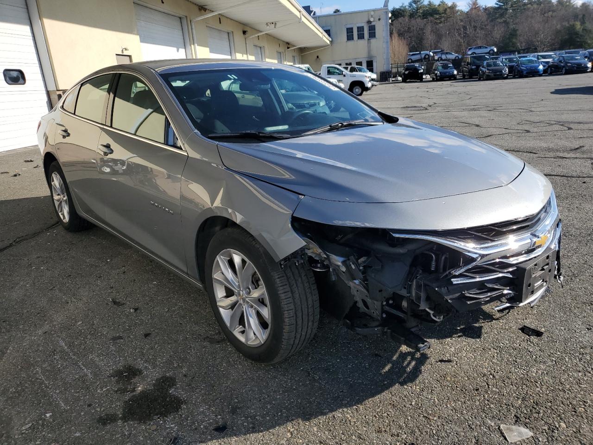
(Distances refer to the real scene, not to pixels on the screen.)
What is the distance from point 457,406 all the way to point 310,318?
0.82 meters

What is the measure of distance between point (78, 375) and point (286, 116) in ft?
6.87

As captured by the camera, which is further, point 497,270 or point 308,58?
point 308,58

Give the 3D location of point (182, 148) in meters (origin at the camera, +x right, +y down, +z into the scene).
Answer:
(-0.69, -0.45, 2.75)

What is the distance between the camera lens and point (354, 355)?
261cm

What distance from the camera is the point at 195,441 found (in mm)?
2057

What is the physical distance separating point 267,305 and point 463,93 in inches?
880

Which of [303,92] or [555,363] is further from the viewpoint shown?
[303,92]

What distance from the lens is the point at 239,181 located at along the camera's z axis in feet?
7.80

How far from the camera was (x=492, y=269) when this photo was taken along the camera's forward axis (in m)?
2.09

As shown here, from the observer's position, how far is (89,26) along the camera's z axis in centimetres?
1183

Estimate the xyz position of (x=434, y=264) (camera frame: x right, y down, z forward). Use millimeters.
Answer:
(651, 198, 2127)

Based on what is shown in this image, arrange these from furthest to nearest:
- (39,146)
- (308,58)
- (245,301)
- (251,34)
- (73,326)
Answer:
(308,58) > (251,34) > (39,146) > (73,326) > (245,301)

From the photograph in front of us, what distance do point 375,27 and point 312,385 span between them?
49611 millimetres

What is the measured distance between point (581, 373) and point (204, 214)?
2164mm

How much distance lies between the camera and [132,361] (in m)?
2.65

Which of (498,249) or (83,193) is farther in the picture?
(83,193)

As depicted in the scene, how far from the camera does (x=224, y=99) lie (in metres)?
3.15

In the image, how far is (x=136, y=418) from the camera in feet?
7.23

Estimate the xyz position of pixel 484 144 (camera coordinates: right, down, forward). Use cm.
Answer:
(128, -53, 306)

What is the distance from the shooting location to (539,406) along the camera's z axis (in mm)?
2133

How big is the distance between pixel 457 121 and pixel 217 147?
1059 cm

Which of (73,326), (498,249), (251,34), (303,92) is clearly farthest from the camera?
(251,34)
